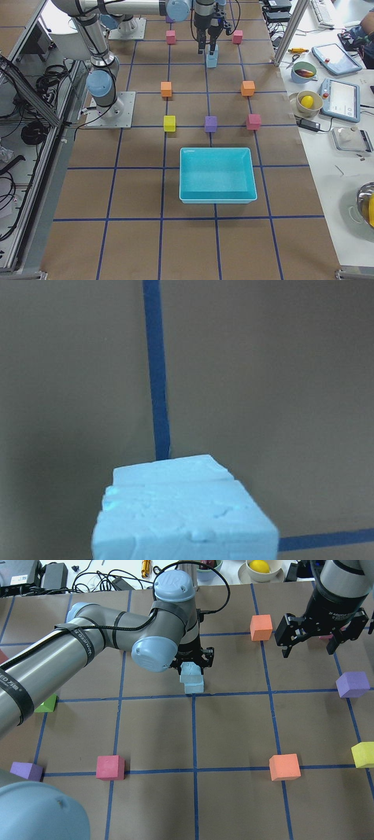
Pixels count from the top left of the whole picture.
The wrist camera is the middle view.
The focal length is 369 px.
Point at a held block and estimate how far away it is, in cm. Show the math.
Location: (187, 552)
Edges: (92, 549), (277, 549)
Span in pixels = 277 − 92 = 185 px
Actual span ≈ 6.3 cm
Depth = focal length × actual span / span in pixels = 369 × 6.3 / 185 = 12.6 cm
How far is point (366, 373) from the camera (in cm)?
22.9
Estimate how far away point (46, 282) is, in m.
0.206
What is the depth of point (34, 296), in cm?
20.7
